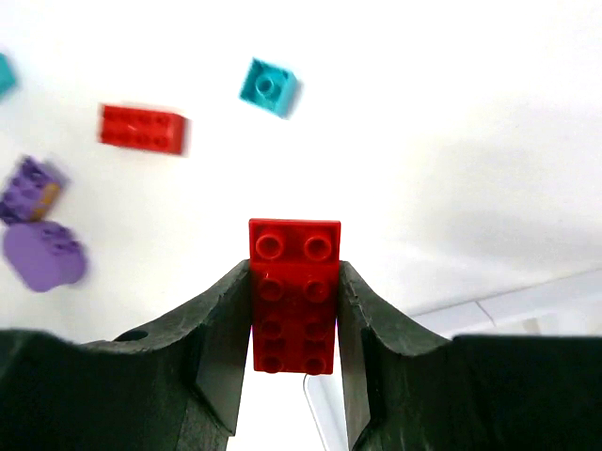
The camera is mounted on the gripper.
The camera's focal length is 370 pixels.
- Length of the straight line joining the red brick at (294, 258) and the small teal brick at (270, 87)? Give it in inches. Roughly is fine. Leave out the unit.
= 7
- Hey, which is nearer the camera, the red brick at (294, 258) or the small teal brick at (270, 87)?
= red brick
